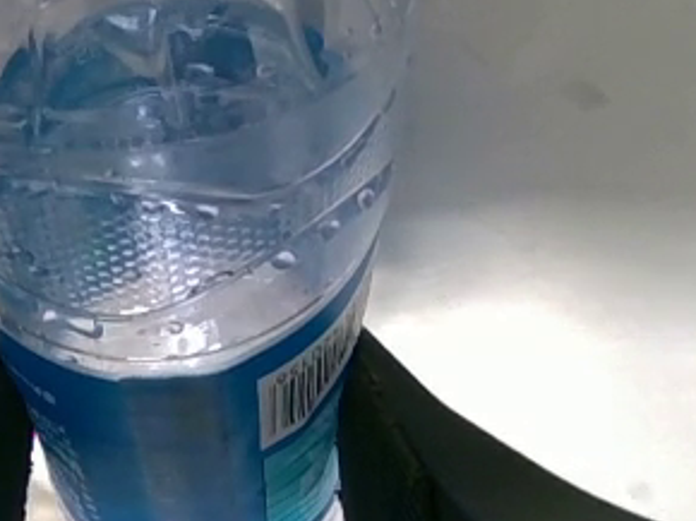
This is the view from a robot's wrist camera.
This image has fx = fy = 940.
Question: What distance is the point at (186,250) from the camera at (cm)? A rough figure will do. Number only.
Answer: 9

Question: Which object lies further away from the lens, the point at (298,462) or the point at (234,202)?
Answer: point at (298,462)

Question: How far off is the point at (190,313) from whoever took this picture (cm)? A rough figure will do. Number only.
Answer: 10

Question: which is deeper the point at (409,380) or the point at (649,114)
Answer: point at (649,114)

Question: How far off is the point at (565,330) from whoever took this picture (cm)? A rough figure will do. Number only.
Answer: 19

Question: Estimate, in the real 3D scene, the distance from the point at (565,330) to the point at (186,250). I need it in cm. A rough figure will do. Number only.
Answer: 12

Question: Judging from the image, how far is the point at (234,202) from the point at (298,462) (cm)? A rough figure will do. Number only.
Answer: 5

